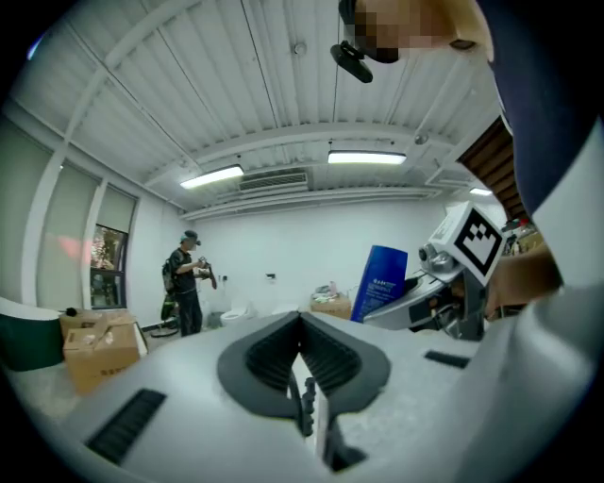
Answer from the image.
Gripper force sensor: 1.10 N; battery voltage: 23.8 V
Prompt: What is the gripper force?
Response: The gripper force is 1.10 N.

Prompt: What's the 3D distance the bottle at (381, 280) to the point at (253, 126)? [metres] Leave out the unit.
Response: 2.14

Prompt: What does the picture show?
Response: A fisheye view of a white room with a gripper in front, a blue container and a black-and-white marker on the right, cardboard boxes on the left, and a person in dark clothes standing in the background.

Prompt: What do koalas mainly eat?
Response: Koalas mainly eat eucalyptus leaves.

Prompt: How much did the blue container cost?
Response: I can't tell its price from the photo.

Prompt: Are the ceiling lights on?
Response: Yes, they're lit.

